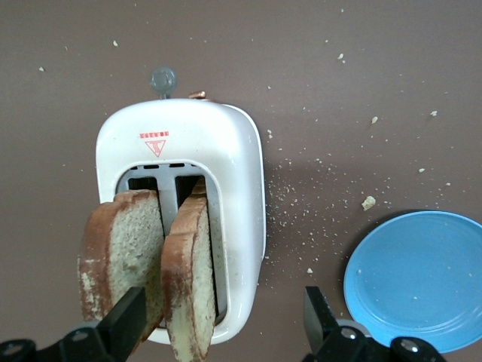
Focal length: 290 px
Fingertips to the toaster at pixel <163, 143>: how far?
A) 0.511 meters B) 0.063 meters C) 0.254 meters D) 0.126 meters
D
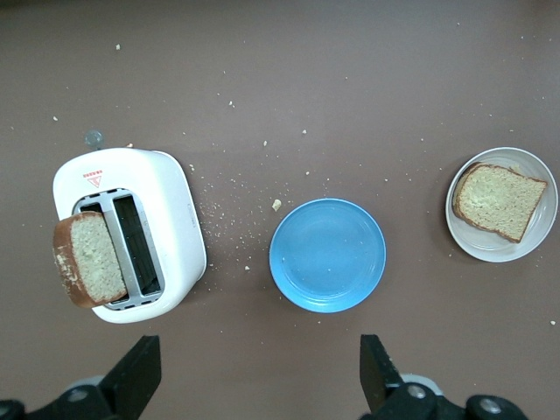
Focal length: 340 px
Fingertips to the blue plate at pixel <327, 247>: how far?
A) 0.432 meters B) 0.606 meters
A
